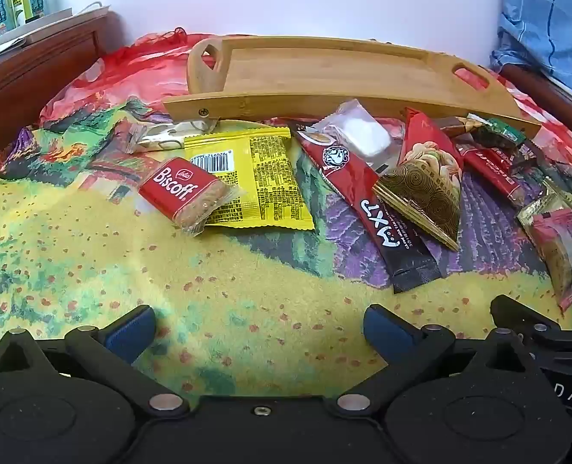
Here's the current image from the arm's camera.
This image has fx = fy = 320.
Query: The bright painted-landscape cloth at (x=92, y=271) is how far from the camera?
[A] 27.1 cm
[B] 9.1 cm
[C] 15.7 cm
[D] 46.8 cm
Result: C
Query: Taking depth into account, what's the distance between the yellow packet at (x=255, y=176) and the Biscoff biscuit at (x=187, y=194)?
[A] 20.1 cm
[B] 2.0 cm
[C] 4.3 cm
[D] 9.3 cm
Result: C
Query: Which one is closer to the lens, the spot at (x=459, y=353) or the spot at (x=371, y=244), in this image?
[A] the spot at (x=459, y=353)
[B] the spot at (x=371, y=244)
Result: A
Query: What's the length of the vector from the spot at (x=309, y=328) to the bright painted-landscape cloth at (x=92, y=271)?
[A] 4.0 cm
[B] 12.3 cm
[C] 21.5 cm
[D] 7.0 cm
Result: B
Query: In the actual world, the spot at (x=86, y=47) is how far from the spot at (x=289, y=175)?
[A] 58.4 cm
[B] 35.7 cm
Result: A
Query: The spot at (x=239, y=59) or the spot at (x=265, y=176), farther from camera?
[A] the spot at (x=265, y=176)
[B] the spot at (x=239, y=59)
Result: B
